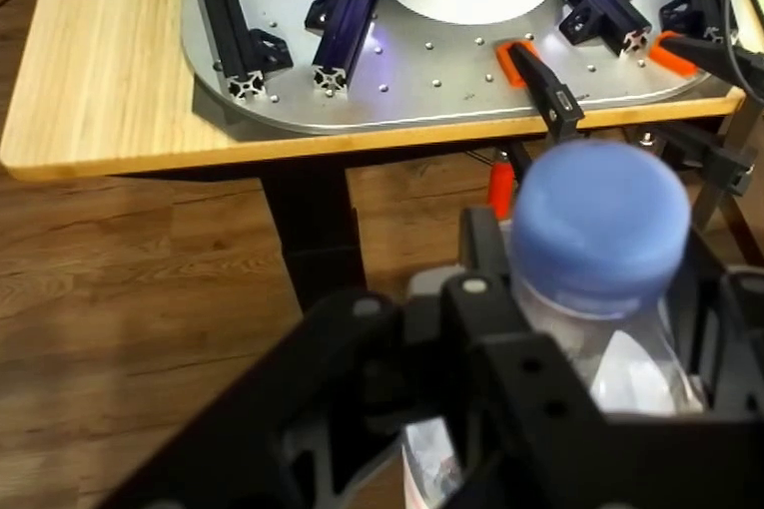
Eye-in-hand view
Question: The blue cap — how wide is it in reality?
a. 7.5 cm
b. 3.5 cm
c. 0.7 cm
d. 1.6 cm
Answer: b.

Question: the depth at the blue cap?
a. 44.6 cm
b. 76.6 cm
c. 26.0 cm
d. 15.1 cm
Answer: d.

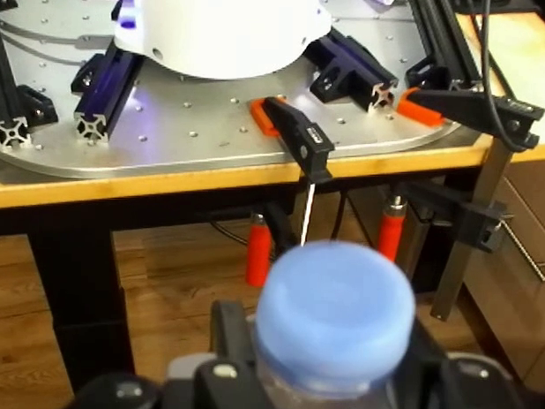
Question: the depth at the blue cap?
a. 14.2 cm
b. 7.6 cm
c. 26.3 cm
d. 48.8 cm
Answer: a.

